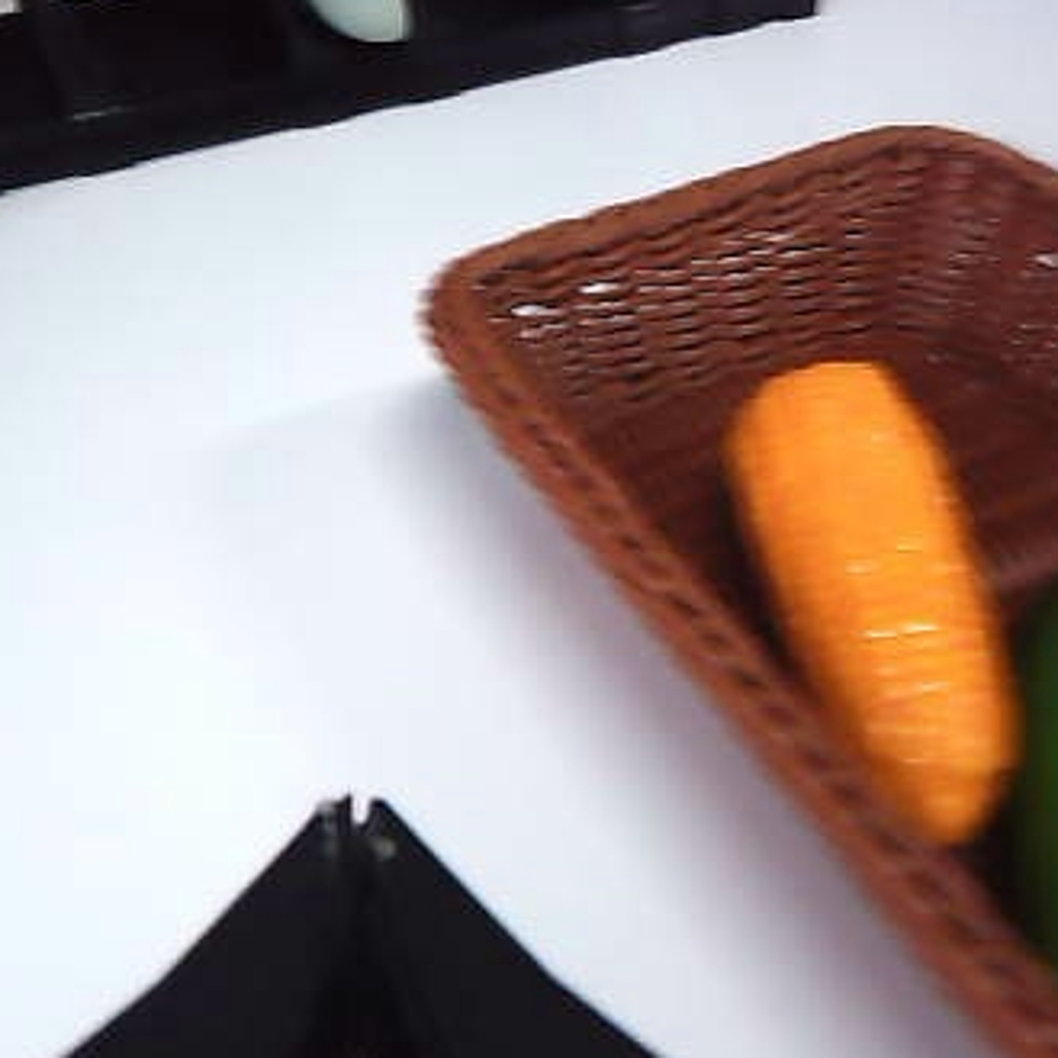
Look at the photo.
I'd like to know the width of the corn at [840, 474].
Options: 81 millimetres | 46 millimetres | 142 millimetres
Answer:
46 millimetres
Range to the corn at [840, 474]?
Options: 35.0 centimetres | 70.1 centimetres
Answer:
35.0 centimetres
